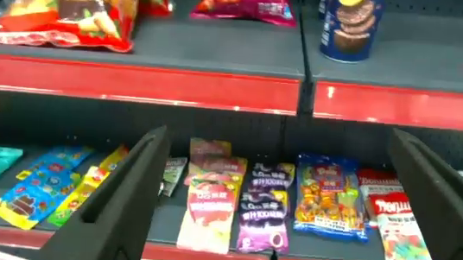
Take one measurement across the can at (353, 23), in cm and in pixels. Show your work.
True size ≈ 6.2 cm
Edge pixels: (324, 20), (376, 27)
Apparent size = √((376 − 324)² + (27 − 20)²) = 52 px
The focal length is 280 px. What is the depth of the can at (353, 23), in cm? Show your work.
Depth = focal length × true size / apparent size = 280 × 6.2 / 52 = 33.4 cm
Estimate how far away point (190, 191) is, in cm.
65.8
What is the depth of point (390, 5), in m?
0.530
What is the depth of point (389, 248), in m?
0.609
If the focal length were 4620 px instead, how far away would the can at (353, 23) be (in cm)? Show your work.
Depth = focal length × true size / apparent size = 4620 × 6.2 / 52 = 550.8 cm
